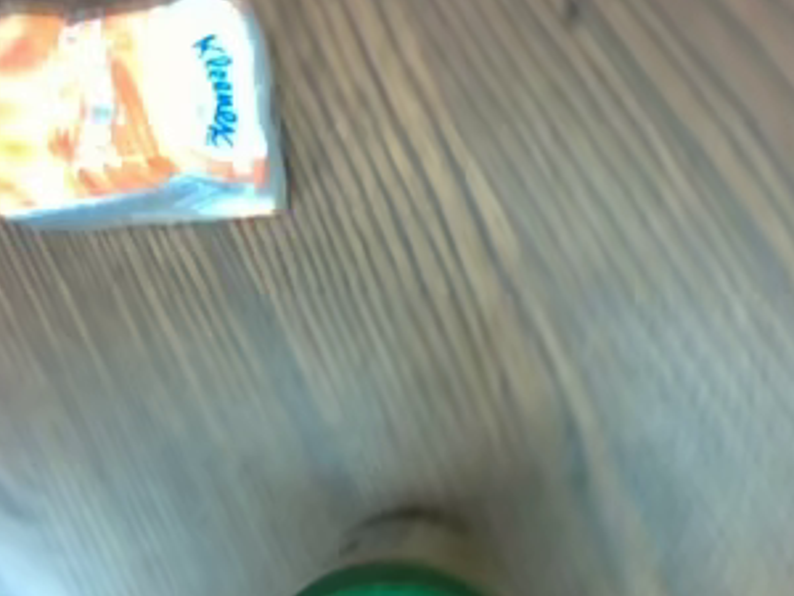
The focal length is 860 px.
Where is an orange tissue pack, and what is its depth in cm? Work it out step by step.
Pixel: (128, 91)
Opposite edges: (118, 12), (138, 220)
Size in pixels = √((138 - 118)² + (220 - 12)²) = 209 px
Actual size ≈ 5.2 cm
Distance from the camera = focal length · actual size / size in pixels = 860 · 5.2 / 209 = 21.4 cm
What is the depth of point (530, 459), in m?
0.26
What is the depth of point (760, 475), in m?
0.26
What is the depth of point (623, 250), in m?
0.25
